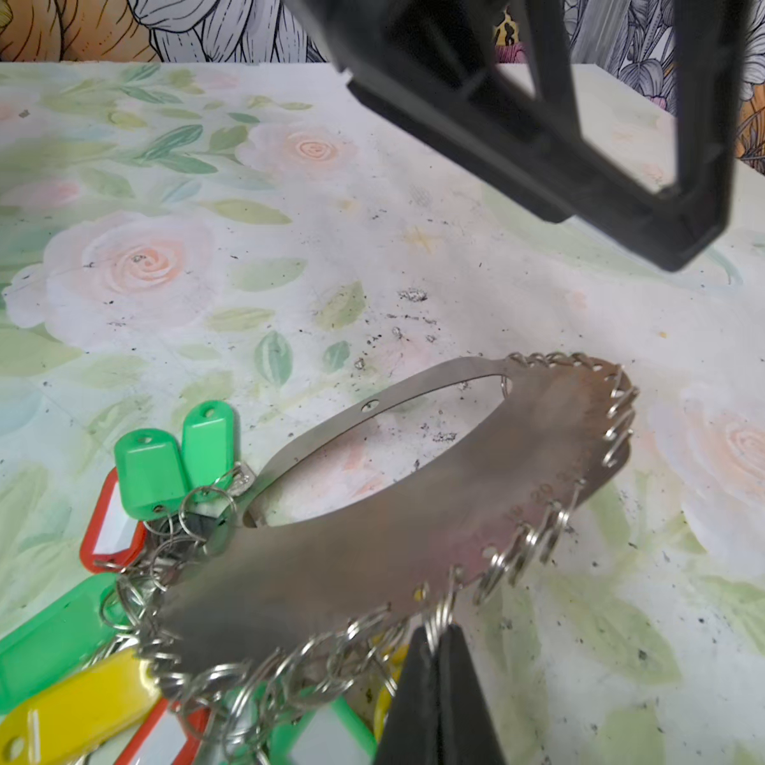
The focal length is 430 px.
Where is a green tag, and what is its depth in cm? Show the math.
Position in the image: (55, 641)
Edges: (30, 619), (69, 673)
Size in pixels = sqrt((69 - 30)**2 + (673 - 619)**2) = 67 px
Physical size ~ 2.2 cm
Depth = focal length * physical size / size in pixels = 430 * 2.2 / 67 = 14.1 cm
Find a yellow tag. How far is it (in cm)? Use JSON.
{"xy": [102, 699], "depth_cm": 12.5}
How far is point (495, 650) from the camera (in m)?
0.166
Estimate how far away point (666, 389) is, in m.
0.263
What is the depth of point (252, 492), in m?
0.185
